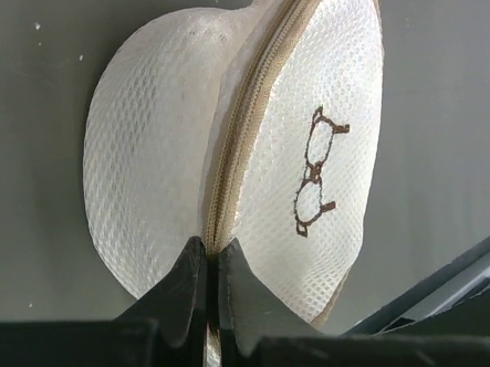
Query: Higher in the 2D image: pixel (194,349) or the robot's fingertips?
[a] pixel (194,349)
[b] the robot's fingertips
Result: b
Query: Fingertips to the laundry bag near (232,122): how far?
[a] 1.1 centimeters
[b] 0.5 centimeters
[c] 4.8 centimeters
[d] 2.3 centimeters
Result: c
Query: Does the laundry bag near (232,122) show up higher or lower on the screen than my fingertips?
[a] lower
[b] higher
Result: b
